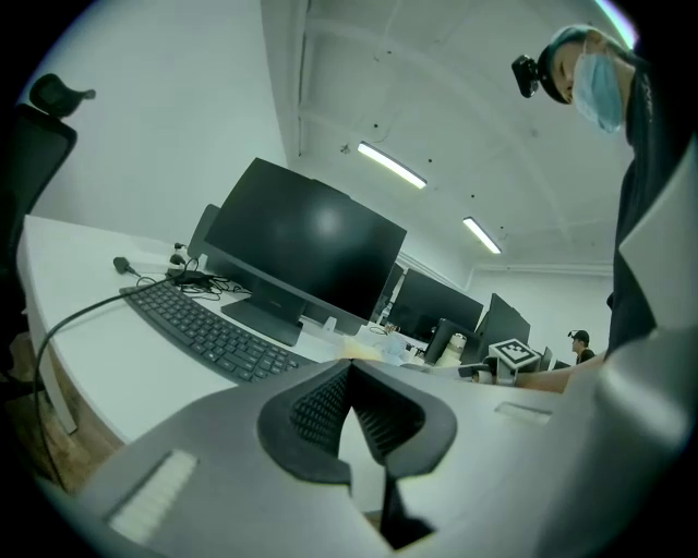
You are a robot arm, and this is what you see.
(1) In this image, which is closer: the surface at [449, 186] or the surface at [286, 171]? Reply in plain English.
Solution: The surface at [286, 171] sits closer.
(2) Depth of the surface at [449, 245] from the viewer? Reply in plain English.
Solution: Around 376.5 cm.
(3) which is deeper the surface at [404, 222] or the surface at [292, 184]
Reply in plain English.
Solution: The surface at [404, 222] is further.
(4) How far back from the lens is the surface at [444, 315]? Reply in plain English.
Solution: Looks like 95.5 cm.
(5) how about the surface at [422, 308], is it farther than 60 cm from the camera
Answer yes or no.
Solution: yes
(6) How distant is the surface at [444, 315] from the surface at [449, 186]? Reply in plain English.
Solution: Roughly 286.6 cm in a straight line.
